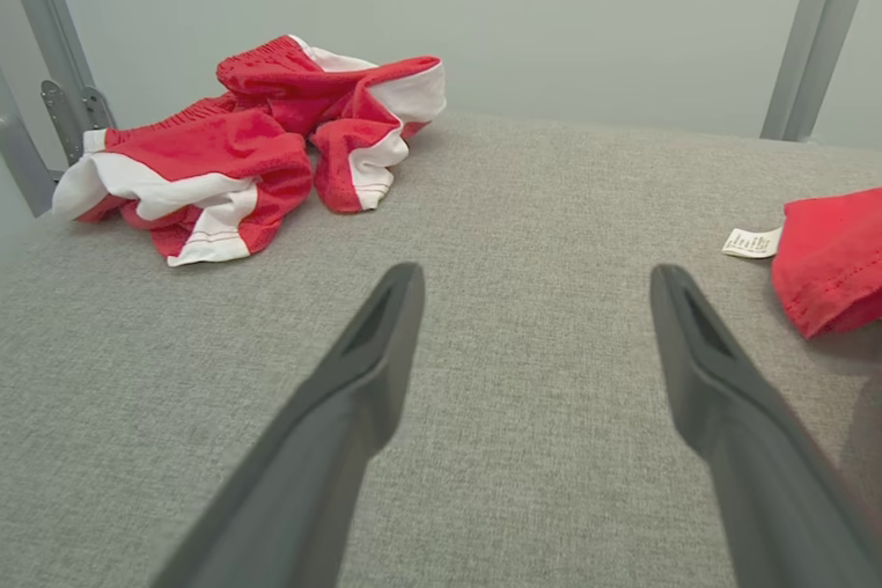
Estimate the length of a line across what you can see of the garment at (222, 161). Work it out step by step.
Physical size: about 21.6 cm
Edge pixels: (75, 217), (443, 79)
Apparent size = sqrt((443 - 75)^2 + (217 - 79)^2) = 393 px
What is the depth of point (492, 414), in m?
0.212
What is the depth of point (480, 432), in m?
0.206
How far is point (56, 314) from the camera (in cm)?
24.8
